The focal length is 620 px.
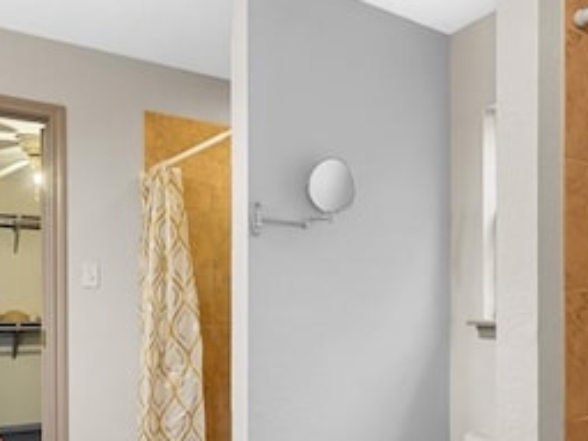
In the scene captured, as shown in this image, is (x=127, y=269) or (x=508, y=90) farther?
(x=127, y=269)

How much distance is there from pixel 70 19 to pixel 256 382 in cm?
169

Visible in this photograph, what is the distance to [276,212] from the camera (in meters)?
2.17

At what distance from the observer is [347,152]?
237cm

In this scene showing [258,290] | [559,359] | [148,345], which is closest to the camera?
[559,359]

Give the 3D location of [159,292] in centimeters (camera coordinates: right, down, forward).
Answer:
(-57, 33, 269)

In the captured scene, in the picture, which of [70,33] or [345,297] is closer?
[345,297]

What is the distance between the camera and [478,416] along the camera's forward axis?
231 centimetres

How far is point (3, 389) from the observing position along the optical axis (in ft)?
18.3

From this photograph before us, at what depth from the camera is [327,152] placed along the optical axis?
7.63ft

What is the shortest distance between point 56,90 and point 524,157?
7.31 feet

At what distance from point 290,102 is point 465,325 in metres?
1.11

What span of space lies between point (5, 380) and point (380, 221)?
4.60 m

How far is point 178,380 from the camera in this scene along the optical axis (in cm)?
261

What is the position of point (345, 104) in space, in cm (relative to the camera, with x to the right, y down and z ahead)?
(20, -41, 240)

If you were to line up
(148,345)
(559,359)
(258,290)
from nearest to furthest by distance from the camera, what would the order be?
(559,359) → (258,290) → (148,345)

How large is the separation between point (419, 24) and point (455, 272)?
1.02 metres

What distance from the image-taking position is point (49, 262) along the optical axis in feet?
9.08

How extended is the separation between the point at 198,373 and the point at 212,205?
0.94 meters

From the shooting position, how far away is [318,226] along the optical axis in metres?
2.26

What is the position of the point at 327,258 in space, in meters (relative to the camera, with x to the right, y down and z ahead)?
(0.13, 0.15, 2.28)

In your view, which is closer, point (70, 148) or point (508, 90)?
point (508, 90)

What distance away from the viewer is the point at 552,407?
48.3 inches
